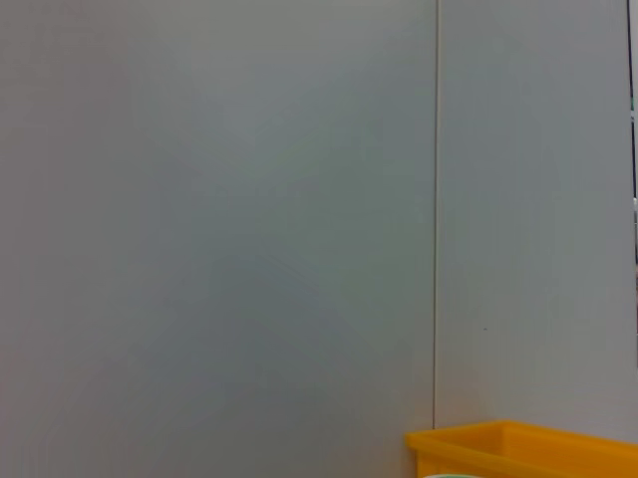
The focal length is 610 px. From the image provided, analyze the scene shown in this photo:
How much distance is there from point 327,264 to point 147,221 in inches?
6.10

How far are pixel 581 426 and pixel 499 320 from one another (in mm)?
205

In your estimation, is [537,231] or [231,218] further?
[537,231]

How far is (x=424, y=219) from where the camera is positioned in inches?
22.23

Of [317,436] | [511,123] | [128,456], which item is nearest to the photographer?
[128,456]

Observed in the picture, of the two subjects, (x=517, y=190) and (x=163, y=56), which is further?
(x=517, y=190)

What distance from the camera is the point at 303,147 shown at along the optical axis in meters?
0.480

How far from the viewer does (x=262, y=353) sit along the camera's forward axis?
1.467 feet

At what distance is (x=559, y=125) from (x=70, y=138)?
1.818 ft

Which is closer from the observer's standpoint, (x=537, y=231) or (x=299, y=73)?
(x=299, y=73)

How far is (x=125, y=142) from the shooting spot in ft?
1.283

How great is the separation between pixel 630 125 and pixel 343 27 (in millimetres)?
489

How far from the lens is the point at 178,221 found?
411mm

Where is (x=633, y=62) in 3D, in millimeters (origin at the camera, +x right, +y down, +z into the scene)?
(424, -237, 808)

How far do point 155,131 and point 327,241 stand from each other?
0.534ft

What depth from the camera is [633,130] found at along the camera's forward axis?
0.807 m

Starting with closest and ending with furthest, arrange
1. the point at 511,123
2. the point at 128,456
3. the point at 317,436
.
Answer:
the point at 128,456 → the point at 317,436 → the point at 511,123

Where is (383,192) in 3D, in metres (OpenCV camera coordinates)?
(0.062, -0.043, 0.532)

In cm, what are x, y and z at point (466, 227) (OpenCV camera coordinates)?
(15.2, -1.4, 60.2)

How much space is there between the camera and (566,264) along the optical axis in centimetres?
71.4

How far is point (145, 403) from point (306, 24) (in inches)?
12.28

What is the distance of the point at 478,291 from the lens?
61.1 centimetres

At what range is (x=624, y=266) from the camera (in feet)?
2.616
